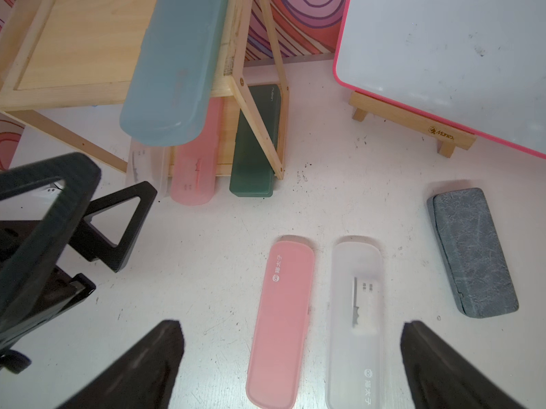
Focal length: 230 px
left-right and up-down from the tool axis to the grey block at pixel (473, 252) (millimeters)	right by 242, down by 107
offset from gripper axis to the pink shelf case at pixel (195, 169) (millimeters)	left by 180, down by 42
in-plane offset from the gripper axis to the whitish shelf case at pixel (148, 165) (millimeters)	left by 277, down by 43
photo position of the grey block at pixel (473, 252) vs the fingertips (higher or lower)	higher
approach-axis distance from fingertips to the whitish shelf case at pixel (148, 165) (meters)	0.347
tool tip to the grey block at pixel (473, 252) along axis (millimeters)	193
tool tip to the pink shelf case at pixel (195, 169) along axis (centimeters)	32.5
